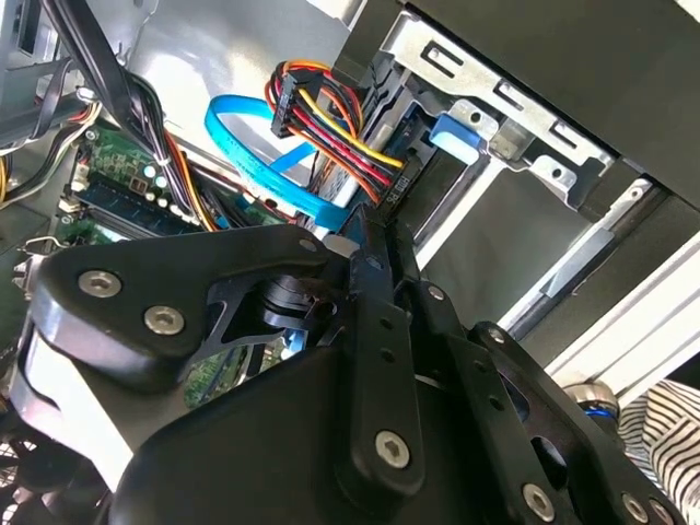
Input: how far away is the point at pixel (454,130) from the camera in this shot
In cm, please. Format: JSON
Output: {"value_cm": 14.1}
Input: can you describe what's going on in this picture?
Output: a black gripper with metal bolts is reaching into an open computer case. inside there's a green circuit board, bundles of colored wires, a bright blue flat cable and an empty metal drive bay. a bit of black and white striped fabric shows at the right edge.
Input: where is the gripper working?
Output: it's working inside an open desktop computer case.
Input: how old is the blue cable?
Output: can't tell from a photo.
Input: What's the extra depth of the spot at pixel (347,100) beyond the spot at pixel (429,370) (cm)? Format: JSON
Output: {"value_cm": 8.5}
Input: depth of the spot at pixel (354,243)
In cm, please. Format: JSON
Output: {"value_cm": 13.7}
